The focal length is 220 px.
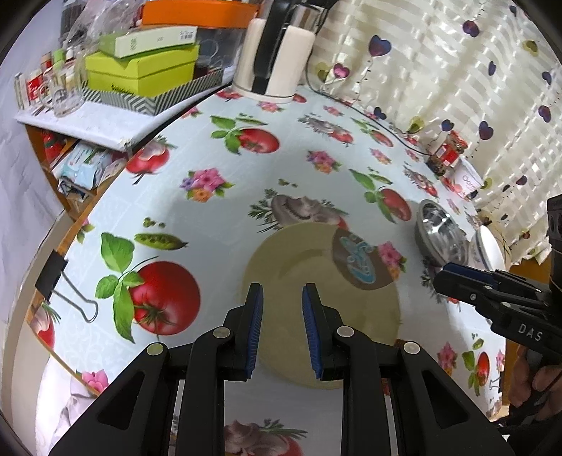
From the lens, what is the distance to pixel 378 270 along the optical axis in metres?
0.20

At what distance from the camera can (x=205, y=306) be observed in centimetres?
16.8

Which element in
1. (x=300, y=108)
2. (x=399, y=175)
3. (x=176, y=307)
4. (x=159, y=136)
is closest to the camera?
(x=176, y=307)

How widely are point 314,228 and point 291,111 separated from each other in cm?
30.6

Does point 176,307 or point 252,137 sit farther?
point 252,137

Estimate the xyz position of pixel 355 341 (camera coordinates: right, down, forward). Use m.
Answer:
(0.027, 0.041, 0.069)

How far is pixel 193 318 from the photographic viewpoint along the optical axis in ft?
0.52

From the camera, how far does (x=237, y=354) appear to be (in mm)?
66

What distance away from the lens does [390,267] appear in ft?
0.81

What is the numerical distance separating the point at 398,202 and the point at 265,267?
0.904 feet

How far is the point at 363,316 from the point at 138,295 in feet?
0.66

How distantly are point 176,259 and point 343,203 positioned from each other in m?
0.21

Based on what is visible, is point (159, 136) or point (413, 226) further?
point (413, 226)

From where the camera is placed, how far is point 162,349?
0.06 meters

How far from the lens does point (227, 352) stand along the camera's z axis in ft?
0.22

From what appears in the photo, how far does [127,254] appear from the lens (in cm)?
16.9

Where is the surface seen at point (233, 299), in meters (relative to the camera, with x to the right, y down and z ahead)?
(-0.040, 0.061, 0.179)

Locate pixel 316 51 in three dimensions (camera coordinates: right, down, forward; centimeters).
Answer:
(9.1, -45.7, 42.5)

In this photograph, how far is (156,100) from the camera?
0.27m

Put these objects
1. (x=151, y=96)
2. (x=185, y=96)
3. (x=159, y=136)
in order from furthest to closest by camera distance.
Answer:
(x=185, y=96) → (x=151, y=96) → (x=159, y=136)

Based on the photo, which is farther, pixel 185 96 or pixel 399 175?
pixel 399 175

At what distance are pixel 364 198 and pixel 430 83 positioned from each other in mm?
491

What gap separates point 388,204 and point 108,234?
1.231 feet
